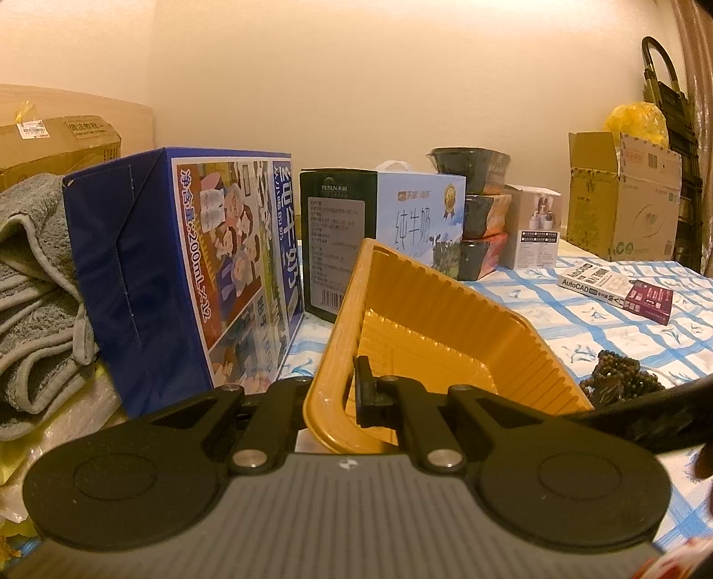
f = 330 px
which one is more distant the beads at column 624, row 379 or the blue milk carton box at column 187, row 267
The beads.
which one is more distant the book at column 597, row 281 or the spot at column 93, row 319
The book at column 597, row 281.
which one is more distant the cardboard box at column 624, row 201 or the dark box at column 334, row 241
The cardboard box.
